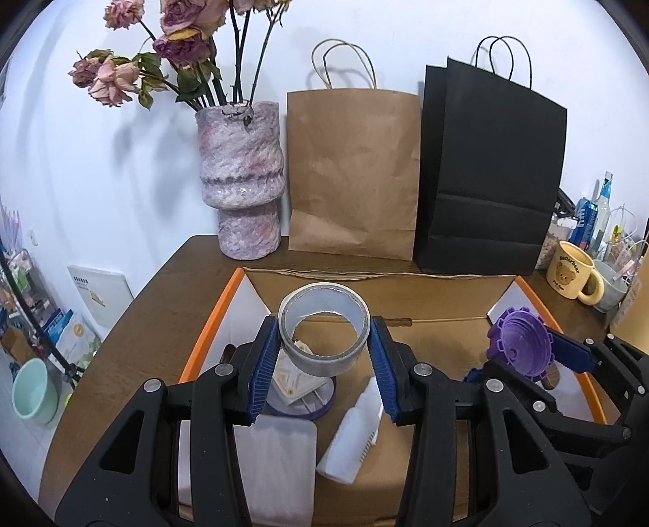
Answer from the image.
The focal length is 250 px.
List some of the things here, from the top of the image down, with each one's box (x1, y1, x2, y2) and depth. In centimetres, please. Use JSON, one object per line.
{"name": "brown paper bag", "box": [287, 39, 421, 260], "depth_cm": 33.9}
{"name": "black paper bag", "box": [415, 58, 567, 275], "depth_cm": 26.7}
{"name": "pink textured vase", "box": [196, 102, 286, 260], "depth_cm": 30.3}
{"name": "cardboard box", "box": [181, 269, 605, 525], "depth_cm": 27.2}
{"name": "white plastic bottle", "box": [316, 377, 382, 484], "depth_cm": 12.5}

